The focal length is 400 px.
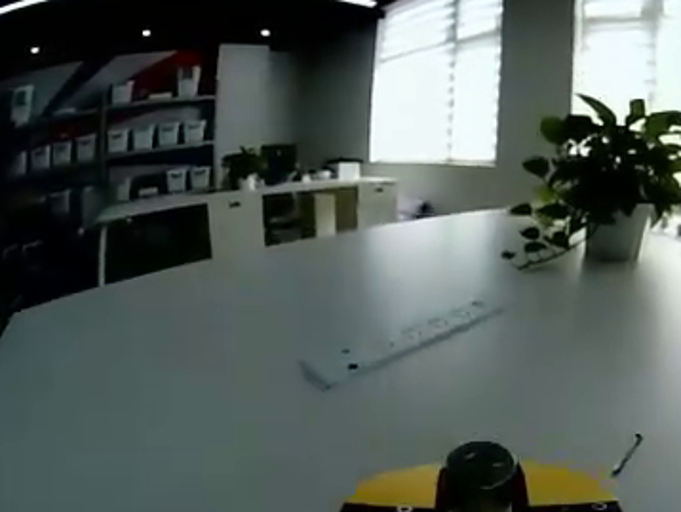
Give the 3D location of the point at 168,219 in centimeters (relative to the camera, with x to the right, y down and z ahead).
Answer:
(-192.6, -41.2, 414.6)

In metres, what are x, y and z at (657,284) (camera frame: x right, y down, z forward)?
(0.542, 0.042, 0.541)

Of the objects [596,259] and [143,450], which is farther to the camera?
[596,259]

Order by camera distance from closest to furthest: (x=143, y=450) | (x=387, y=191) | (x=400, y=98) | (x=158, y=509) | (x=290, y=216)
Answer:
(x=158, y=509), (x=143, y=450), (x=387, y=191), (x=400, y=98), (x=290, y=216)

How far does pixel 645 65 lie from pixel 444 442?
2.618m

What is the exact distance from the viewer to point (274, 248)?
94.4 cm

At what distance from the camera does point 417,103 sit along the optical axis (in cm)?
364.1

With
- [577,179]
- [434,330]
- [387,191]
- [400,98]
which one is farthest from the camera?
[400,98]

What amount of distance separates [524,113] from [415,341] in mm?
2679

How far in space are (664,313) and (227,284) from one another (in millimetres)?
703

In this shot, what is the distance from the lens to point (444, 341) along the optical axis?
0.426 metres

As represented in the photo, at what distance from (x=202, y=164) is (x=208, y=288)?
465.4cm

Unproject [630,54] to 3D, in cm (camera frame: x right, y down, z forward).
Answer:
(166.8, -135.0, 181.2)

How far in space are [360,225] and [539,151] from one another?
1510 millimetres

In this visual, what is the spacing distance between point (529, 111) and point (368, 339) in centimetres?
267.4

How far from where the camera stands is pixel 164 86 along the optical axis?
4637 millimetres

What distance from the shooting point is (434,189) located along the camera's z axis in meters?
3.507

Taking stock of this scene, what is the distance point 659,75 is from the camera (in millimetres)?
1682

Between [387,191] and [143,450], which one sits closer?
[143,450]

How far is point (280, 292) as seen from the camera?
0.633 metres

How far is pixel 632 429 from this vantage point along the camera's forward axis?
0.761 feet

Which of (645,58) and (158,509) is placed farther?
(645,58)

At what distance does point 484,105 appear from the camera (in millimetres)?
2966
